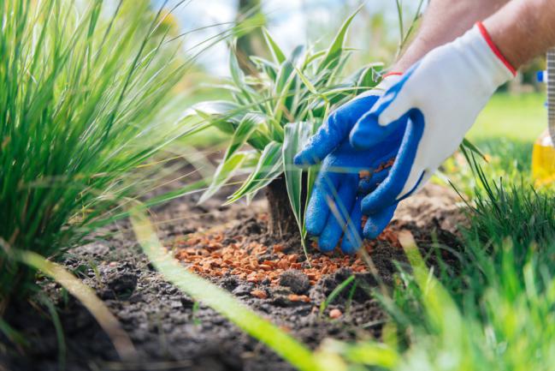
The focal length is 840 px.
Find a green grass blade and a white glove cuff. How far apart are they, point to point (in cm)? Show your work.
Green grass blade: pixel (84, 300), depth ≈ 75.2 cm
White glove cuff: pixel (486, 57), depth ≈ 82.0 cm
Offset in the image plane ≈ 44.1 cm
Depth offset = 82.0 - 75.2 = 6.8 cm
Distance = √(offset in the image plane² + depth offset²) = √(44.1² + 6.8²) = 44.6 cm
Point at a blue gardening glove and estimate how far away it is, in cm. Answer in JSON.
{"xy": [429, 114], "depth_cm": 82.4}
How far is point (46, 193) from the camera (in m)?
0.714
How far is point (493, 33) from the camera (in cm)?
81.9
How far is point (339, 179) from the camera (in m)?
0.906
